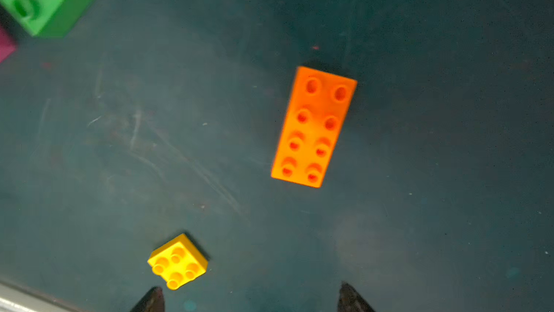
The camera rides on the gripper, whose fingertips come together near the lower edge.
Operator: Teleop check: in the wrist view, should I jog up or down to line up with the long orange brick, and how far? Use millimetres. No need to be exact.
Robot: Up 42 mm.
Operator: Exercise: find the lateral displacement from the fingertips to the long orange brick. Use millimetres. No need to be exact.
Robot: Right 41 mm.
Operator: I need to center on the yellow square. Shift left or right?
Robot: Left.
